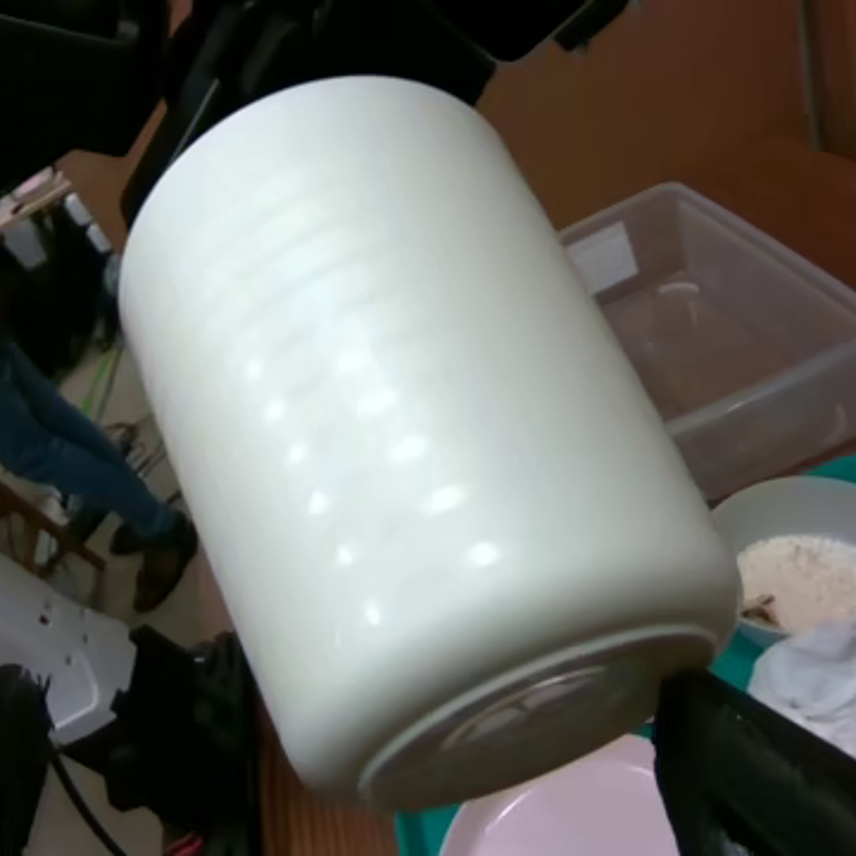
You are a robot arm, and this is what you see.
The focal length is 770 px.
(1) I need the approach-axis distance from the fingertips to the white napkin at (819, 685). (Unit: centimeters) A rough figure will do. Use a full sentence.
Solution: In the pointing direction, the distance still to close between the jaws and the white napkin at (819, 685) is 25 cm.
(2) Compute the lateral displacement of the white napkin at (819, 685) from the center of the fingertips. (Unit: centimeters) A rough figure will do. Use a full sentence.
Solution: The lateral move that lines the hand up with the white napkin at (819, 685) is 25 cm right.
